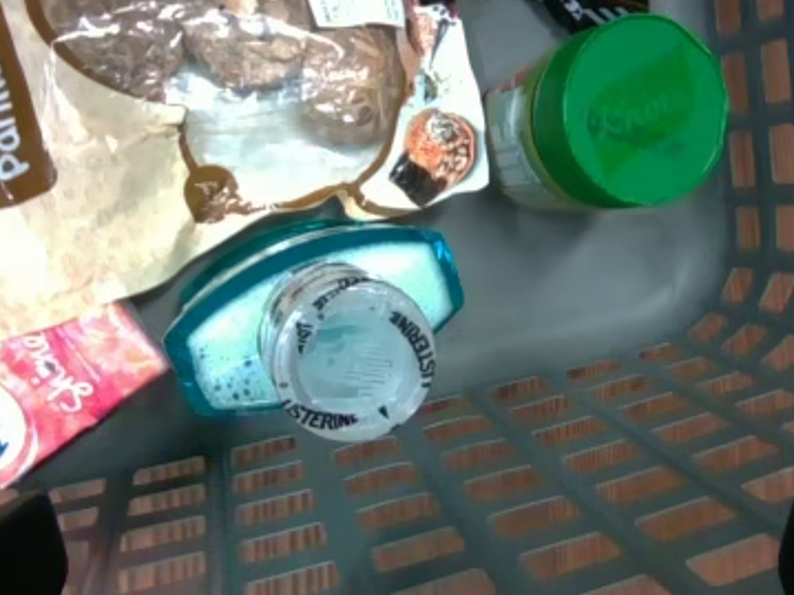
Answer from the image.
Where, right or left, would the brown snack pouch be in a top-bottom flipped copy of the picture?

left

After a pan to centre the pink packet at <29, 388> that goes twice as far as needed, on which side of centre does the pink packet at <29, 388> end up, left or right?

right

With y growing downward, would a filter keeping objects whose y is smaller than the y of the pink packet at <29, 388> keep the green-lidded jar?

yes

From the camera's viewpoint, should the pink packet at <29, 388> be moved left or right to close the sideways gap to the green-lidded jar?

right

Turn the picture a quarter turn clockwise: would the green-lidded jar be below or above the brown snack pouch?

below

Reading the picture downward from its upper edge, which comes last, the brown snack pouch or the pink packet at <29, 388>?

the pink packet

